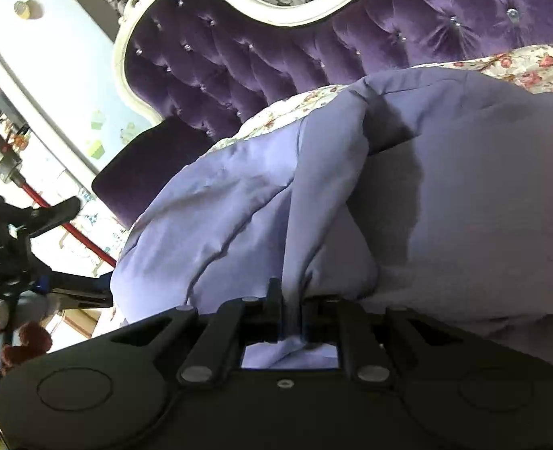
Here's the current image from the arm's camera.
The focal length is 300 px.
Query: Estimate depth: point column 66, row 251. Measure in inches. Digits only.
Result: 45.7
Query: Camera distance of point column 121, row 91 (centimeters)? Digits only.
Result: 72.5
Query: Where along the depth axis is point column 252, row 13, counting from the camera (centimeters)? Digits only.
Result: 52.4
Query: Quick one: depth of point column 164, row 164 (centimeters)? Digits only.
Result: 72.9
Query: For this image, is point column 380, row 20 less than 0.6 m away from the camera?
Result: yes
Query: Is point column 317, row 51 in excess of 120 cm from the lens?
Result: no
